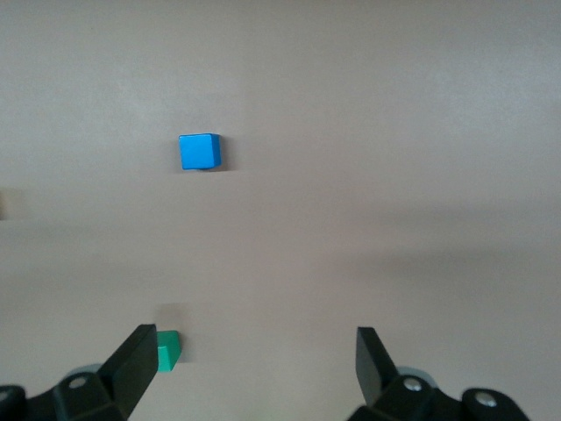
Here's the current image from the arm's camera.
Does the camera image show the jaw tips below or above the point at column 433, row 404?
The jaw tips appear above the point at column 433, row 404 in the camera image.
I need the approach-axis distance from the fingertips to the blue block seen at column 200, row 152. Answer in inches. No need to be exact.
It's 13 in.
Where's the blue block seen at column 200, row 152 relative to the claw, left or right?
Going by the photo, left.
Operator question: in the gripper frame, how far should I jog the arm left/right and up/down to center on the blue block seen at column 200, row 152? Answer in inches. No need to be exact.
You'd move 4 in to the left and 4 in up.
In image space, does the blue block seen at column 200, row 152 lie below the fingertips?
No.
